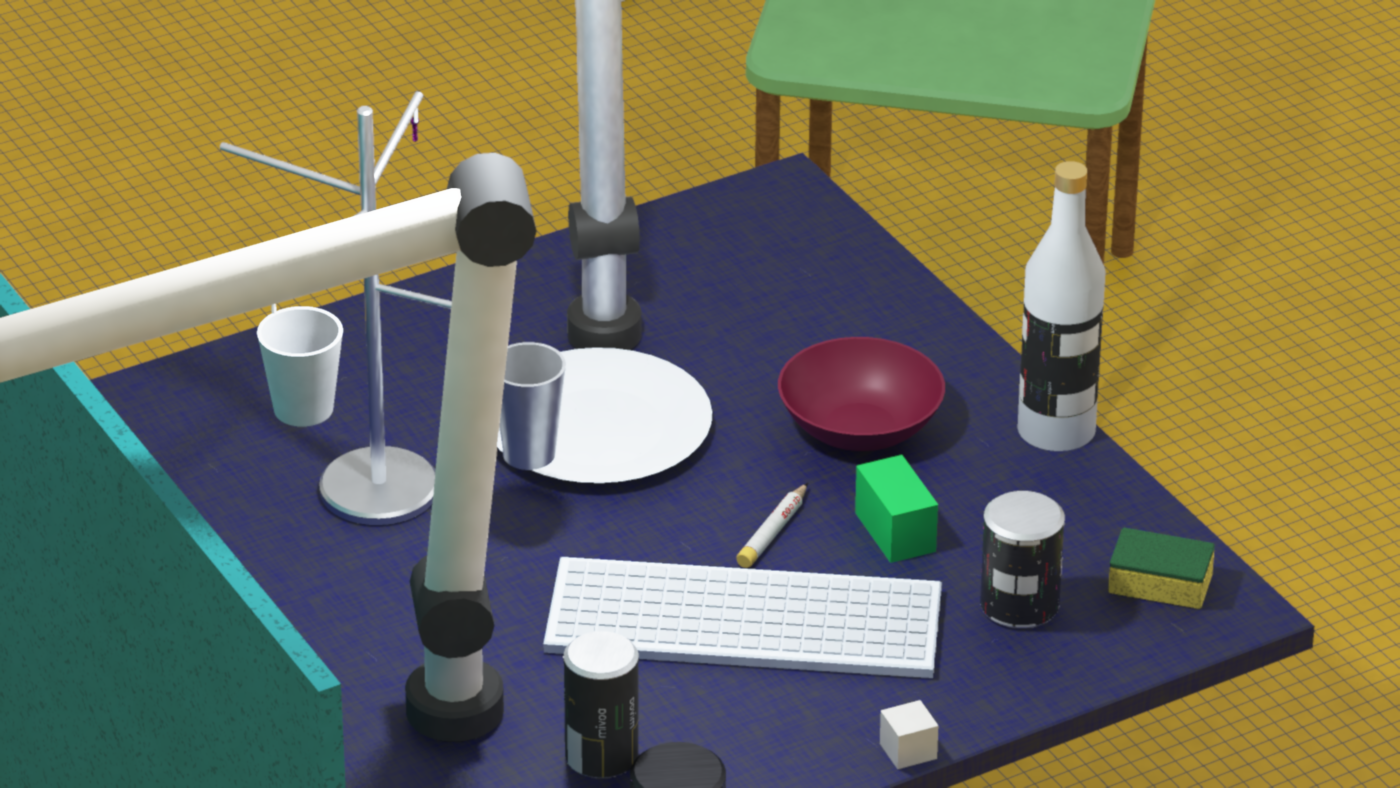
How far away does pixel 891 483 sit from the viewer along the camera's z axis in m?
4.901

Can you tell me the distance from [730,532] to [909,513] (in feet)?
0.589

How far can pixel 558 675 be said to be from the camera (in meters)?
4.755

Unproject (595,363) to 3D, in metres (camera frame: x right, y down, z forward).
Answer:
(-0.103, -0.030, 5.127)

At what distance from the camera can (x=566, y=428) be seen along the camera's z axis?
5.056 meters

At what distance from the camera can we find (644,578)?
190.74 inches

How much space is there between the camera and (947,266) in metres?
6.381

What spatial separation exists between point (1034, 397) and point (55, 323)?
1.078m

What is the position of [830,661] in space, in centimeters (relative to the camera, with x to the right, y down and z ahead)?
(11.9, 24.5, 475.4)

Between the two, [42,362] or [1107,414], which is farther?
[1107,414]

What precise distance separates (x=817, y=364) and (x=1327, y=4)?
198.3 cm

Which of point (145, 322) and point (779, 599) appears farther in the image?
point (779, 599)

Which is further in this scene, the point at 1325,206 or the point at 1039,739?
the point at 1325,206

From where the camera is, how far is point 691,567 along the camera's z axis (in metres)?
4.864

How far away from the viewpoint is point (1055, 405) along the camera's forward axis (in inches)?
197.10

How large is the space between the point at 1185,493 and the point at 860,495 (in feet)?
3.783

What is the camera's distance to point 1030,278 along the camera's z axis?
4946 mm
